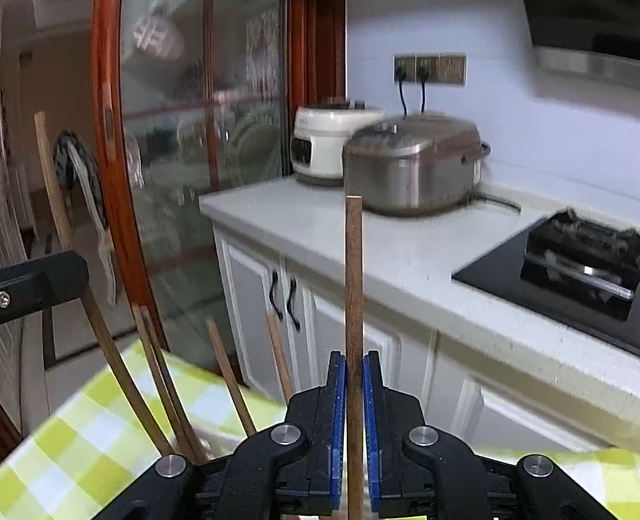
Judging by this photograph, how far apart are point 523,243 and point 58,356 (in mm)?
2166

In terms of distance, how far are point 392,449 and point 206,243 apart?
1.267 m

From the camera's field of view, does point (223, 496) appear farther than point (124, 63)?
No

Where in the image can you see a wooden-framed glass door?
(161, 120)

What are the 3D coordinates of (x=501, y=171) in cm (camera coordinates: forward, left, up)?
(90.1, -49.5, 24.9)

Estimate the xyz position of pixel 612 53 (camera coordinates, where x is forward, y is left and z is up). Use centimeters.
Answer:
(48.1, -58.4, 44.0)

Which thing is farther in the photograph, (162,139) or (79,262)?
(162,139)

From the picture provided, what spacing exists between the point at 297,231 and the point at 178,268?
2.174 ft

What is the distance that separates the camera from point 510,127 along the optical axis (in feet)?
2.744

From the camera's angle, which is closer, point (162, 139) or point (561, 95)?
point (561, 95)

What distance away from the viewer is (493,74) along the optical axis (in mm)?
819

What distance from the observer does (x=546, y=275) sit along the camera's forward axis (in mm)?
503

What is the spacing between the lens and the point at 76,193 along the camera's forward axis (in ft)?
15.001

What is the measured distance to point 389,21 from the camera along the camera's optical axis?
1.008m

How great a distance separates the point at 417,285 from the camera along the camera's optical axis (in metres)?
0.506

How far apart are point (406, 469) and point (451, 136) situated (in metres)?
0.766

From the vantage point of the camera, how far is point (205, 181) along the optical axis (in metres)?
1.192

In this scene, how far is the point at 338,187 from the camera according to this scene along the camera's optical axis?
102.5cm
